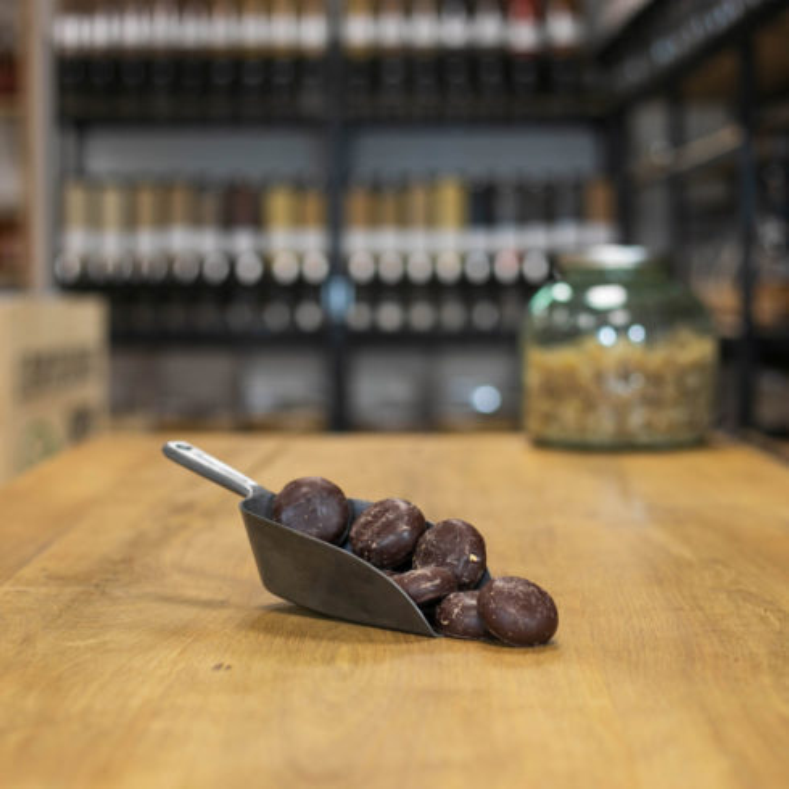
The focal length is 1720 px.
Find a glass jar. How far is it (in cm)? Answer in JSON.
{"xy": [617, 355], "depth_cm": 173.3}
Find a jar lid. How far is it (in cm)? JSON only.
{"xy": [606, 258], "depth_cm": 179.8}
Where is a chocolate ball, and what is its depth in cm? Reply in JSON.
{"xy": [517, 612], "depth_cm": 102.1}
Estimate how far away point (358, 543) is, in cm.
109.6
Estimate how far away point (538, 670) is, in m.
0.993
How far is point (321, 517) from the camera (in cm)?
110.3
